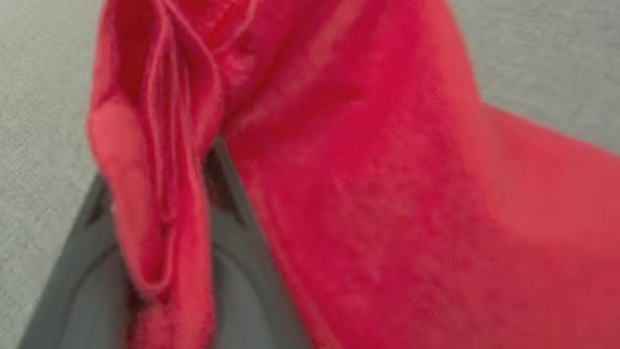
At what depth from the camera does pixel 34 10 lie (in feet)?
1.25

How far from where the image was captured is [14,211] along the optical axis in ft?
0.78

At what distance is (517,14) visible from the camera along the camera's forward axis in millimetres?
277

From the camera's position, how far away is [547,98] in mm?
235

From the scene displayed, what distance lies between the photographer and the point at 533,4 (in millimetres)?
280

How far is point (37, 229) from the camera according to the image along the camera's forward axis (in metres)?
0.23

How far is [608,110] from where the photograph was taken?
0.743 ft

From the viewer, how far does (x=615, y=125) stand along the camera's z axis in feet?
0.73

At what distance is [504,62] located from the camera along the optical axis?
0.25 metres
